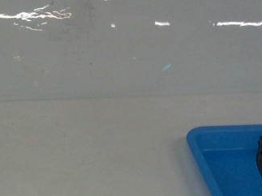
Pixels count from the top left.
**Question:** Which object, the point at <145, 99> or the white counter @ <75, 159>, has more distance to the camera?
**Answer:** the point at <145, 99>

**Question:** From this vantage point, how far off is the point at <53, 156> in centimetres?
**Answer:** 48.5cm

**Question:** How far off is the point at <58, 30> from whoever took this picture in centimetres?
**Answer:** 60.2cm

